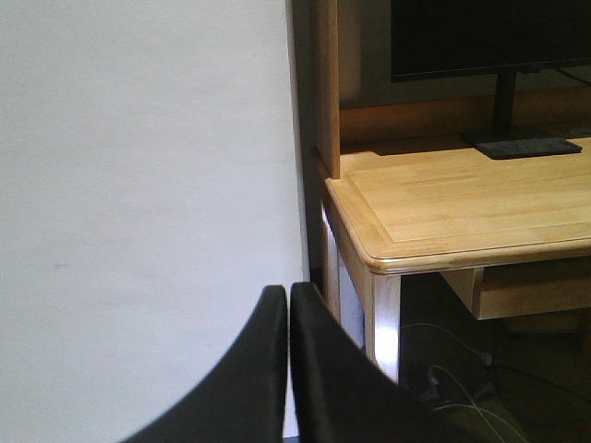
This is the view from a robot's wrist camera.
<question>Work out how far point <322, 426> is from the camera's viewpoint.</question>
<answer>~6.1cm</answer>
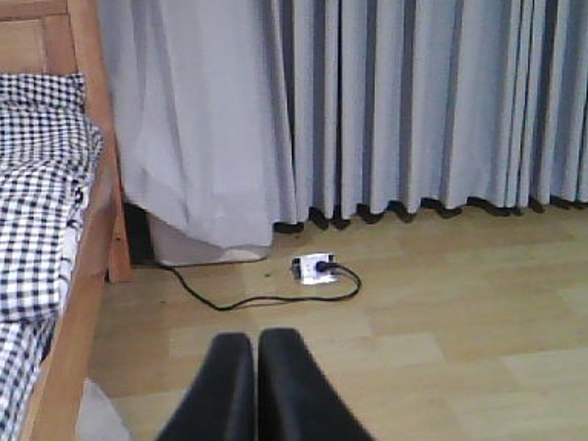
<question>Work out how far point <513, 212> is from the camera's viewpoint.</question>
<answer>~237.2cm</answer>
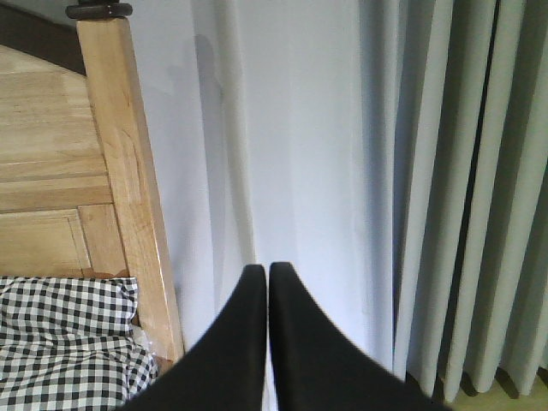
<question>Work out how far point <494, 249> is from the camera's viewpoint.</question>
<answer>~101.5cm</answer>
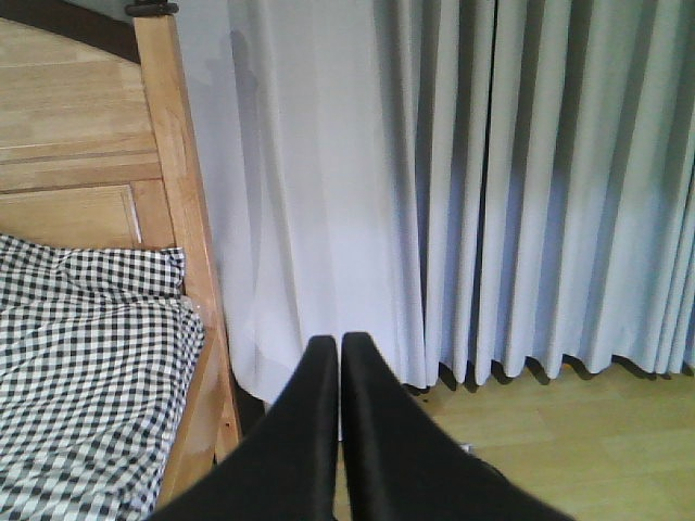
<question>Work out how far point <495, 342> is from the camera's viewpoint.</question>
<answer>~149.3cm</answer>
